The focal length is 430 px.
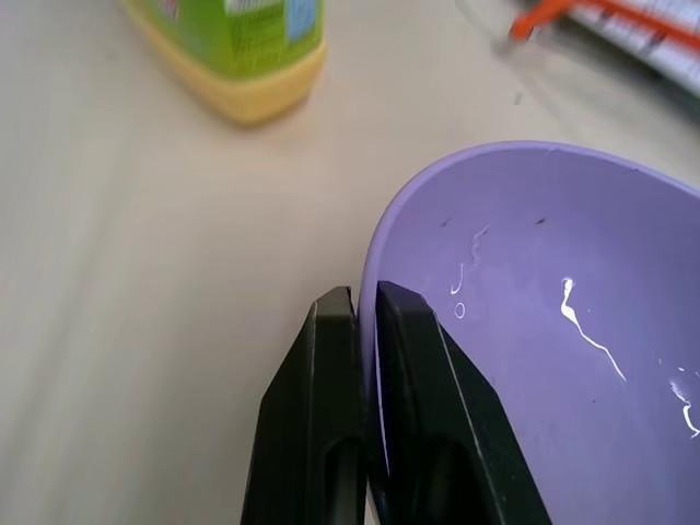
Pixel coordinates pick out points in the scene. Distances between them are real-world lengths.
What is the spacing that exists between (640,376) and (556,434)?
0.04m

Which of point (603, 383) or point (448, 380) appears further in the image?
point (603, 383)

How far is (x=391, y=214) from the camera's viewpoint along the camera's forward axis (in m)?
0.10

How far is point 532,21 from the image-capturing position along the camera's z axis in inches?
10.55

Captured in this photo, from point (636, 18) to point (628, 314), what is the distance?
0.22 meters

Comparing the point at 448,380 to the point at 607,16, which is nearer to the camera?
the point at 448,380

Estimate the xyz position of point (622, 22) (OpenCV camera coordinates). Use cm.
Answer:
(17.2, -14.8, 26.3)

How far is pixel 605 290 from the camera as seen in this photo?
0.484ft

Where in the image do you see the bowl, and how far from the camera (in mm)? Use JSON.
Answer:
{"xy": [535, 340], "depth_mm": 144}

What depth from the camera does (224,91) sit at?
20.3 cm

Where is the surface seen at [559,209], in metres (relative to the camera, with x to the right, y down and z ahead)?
(0.071, -0.017, 0.141)

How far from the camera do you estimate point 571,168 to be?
0.13 meters

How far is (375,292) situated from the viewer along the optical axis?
0.09 meters

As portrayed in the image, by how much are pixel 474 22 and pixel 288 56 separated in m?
0.17

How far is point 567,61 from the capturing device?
0.936 feet

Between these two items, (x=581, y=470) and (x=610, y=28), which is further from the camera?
(x=610, y=28)

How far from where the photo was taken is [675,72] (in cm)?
25.5
